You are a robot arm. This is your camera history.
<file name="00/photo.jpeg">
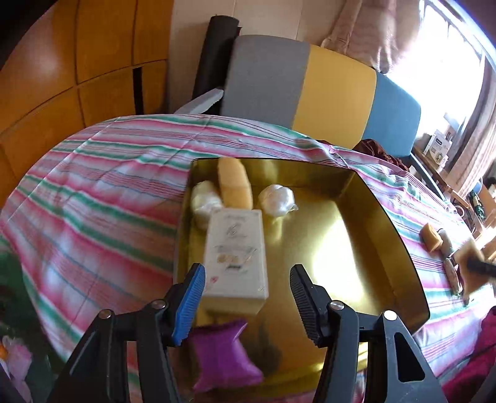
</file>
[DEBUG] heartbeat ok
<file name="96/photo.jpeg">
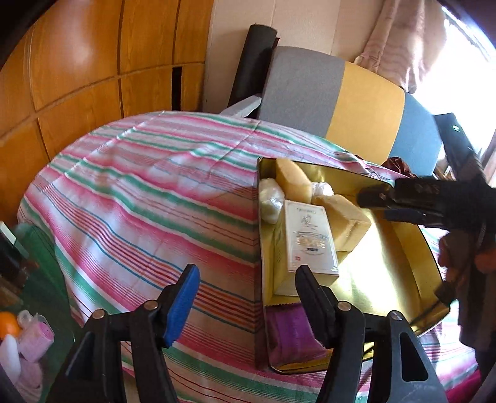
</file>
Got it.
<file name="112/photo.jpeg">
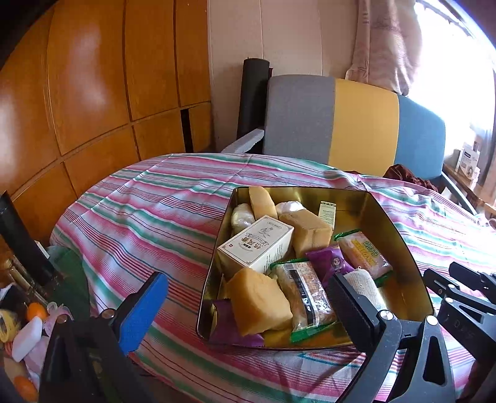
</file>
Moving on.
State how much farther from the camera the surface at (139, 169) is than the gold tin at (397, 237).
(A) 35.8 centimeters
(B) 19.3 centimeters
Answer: A
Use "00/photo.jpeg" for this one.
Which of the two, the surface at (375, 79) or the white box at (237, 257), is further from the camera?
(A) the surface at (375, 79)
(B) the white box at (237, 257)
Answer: A
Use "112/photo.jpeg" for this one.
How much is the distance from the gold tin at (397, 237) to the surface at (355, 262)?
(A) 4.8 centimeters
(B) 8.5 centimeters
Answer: B
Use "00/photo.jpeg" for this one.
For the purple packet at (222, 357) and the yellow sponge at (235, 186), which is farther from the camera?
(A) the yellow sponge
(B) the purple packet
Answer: A
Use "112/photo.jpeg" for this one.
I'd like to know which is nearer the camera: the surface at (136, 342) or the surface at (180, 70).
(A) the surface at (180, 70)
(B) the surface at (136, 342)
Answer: B
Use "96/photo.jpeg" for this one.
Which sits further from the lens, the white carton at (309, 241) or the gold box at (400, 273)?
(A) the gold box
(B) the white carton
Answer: A
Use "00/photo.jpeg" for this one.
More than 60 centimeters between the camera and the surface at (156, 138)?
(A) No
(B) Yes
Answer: A
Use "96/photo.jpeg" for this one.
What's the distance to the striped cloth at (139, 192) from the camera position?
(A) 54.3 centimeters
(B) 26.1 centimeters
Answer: B
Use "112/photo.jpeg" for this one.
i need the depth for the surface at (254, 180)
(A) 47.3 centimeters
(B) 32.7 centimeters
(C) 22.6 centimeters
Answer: A
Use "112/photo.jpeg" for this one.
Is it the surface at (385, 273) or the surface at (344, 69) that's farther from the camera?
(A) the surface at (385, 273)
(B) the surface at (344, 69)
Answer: B
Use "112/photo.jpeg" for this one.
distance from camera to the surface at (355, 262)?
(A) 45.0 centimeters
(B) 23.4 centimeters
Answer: B
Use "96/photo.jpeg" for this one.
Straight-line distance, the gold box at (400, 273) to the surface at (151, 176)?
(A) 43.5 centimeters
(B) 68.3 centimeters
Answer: A
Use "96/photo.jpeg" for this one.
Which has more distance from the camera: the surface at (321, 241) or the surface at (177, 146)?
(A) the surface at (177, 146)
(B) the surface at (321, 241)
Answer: A
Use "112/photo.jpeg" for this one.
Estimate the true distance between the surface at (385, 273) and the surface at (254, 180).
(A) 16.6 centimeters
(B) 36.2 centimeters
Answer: B
